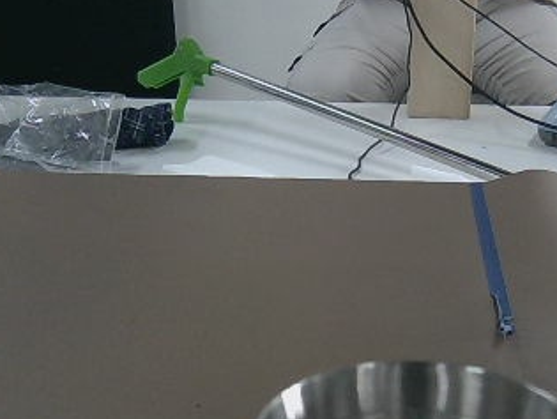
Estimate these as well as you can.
The spot at (386, 25) and the spot at (110, 264): which of them is farther from the lens?
Answer: The spot at (386, 25).
Which of these is closer to the viewer: the spot at (335, 149) or the spot at (504, 46)?
Answer: The spot at (335, 149).
Of the two, the spot at (317, 87) and the spot at (22, 230), which is closest to the camera?
Answer: The spot at (22, 230).
Give the depth of the spot at (0, 257) relative to the camera.
Answer: 0.532 meters.
